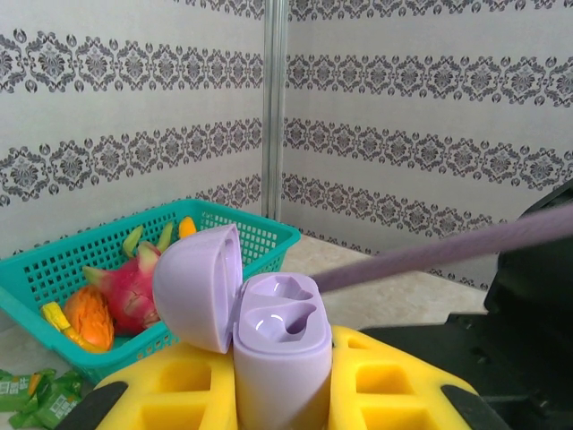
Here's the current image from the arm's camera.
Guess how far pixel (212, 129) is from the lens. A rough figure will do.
Approximately 70 centimeters

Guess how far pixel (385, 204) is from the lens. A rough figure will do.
Approximately 75 centimeters

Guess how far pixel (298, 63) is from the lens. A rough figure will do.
Approximately 76 centimeters

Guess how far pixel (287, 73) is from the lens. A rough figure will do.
Approximately 78 centimeters

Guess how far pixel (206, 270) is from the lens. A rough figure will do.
Approximately 7 centimeters

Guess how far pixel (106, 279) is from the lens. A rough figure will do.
Approximately 44 centimeters

